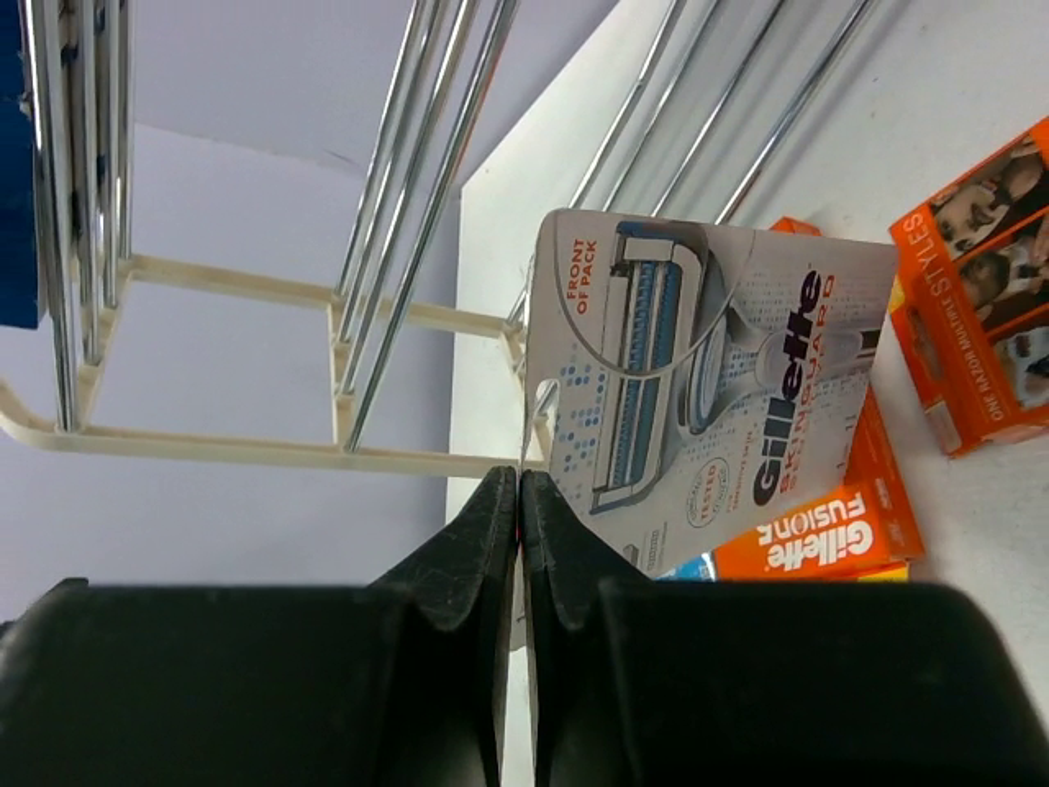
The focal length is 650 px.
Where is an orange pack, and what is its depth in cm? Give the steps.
Position in the image: (971, 315)
Edges: (969, 172), (969, 450)
Size in pixels = 450 - 172 = 278 px
Actual size ≈ 10.6 cm
Distance = focal length × actual size / size in pixels = 650 × 10.6 / 278 = 24.8 cm
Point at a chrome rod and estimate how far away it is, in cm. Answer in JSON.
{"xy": [476, 89], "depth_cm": 28.3}
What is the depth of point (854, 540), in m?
0.271
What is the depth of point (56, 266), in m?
0.293
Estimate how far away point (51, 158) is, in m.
0.261
